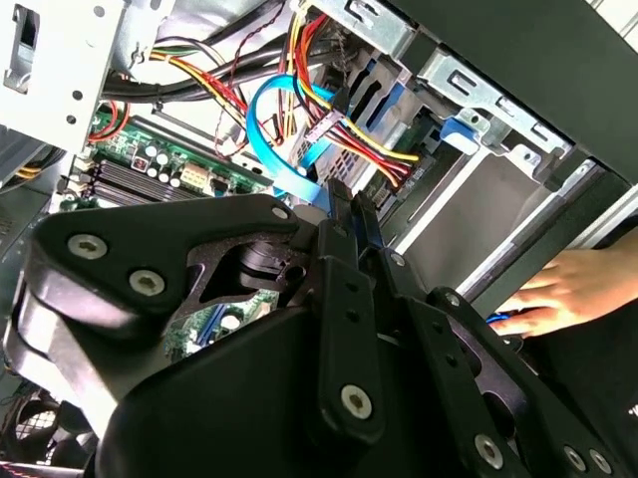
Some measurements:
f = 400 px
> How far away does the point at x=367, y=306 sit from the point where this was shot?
90 mm
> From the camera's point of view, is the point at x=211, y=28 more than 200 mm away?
yes
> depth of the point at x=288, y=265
114 mm
